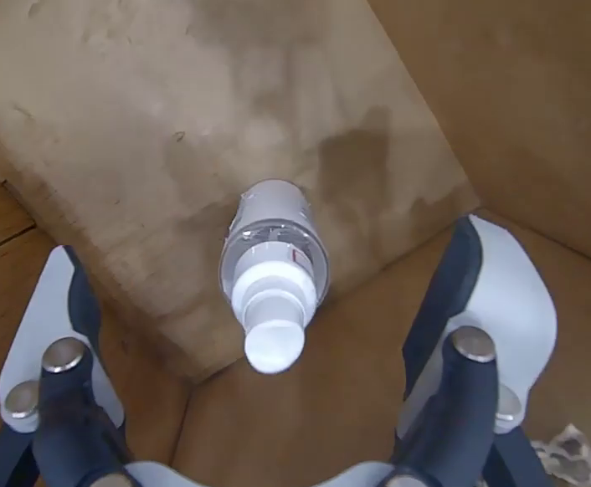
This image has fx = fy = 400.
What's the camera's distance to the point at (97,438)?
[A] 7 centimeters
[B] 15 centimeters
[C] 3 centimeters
[A] 7 centimeters
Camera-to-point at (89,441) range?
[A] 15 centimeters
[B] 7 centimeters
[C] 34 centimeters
[B] 7 centimeters
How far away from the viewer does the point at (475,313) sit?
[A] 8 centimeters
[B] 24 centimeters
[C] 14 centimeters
[A] 8 centimeters
